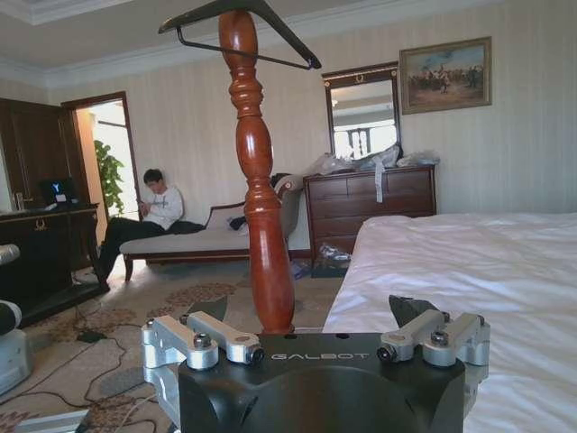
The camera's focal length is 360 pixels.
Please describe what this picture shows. The picture shows a carpeted bedroom viewed from above a robotic gripper, with a turned wooden post holding a dark hanger in front, a bed with white bedding on the right, and a person seated on a chaise longue near a wooden dresser in the background.
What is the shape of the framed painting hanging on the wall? Rectangular.
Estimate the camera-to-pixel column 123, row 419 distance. 1.41 m.
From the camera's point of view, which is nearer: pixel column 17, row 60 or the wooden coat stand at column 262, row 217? The wooden coat stand at column 262, row 217.
